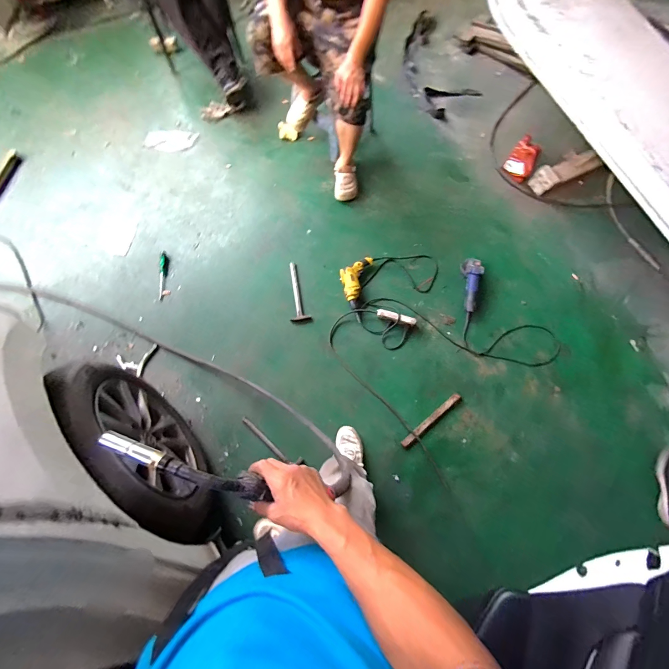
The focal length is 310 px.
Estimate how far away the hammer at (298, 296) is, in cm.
147.5
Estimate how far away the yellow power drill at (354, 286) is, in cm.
146.7
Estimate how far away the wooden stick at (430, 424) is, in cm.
128.2
